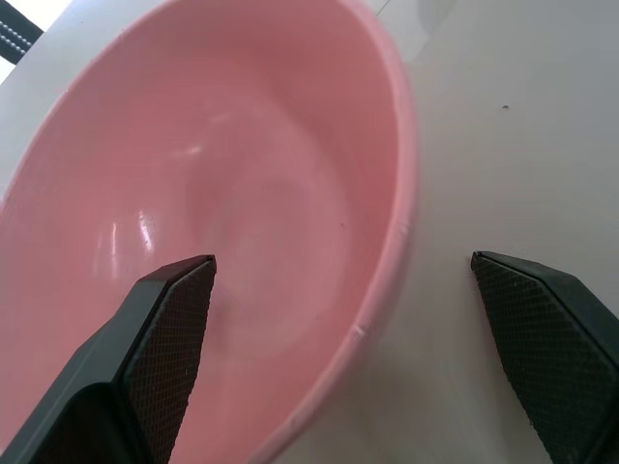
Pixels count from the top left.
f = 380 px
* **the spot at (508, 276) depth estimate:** 85 millimeters.
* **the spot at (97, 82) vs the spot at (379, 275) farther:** The spot at (97, 82).
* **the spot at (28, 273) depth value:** 155 millimeters.
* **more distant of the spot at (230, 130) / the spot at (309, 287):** The spot at (230, 130).
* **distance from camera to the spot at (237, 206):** 148 millimeters.
